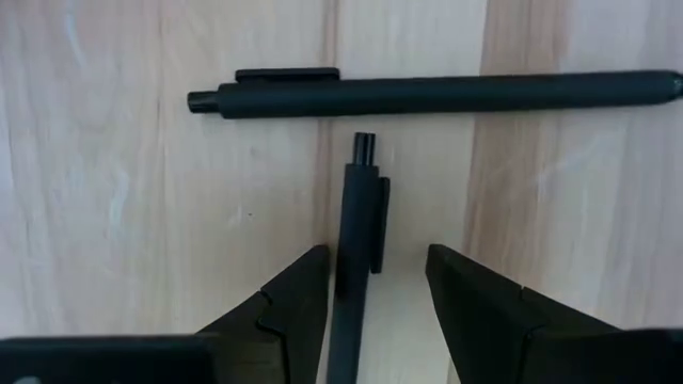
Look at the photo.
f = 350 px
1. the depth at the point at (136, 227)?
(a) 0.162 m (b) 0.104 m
b
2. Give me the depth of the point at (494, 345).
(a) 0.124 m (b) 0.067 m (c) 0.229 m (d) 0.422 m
b
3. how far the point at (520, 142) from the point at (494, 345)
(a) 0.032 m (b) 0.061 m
b
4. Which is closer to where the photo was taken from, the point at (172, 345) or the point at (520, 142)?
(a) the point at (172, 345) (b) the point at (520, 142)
a
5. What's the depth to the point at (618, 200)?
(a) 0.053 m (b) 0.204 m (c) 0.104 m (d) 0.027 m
c
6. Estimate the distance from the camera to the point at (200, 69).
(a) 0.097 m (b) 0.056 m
a
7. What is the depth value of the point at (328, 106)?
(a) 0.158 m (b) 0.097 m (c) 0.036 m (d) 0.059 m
b
